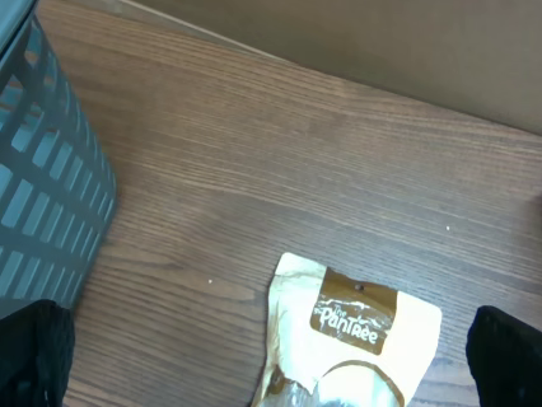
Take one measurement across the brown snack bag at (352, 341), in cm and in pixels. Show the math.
Actual size ≈ 14.7 cm
Endpoints: (269, 329), (434, 353)
Size in the image = √((434 − 269)² + (353 − 329)²) = 167 px
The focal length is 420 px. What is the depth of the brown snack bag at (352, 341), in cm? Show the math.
Depth = focal length × actual size / size in the image = 420 × 14.7 / 167 = 37.0 cm
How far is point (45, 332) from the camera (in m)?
0.087
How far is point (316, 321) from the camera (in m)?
0.357
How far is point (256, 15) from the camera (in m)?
0.476
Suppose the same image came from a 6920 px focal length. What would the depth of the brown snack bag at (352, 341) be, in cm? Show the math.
Depth = focal length × actual size / size in the image = 6920 × 14.7 / 167 = 609.1 cm
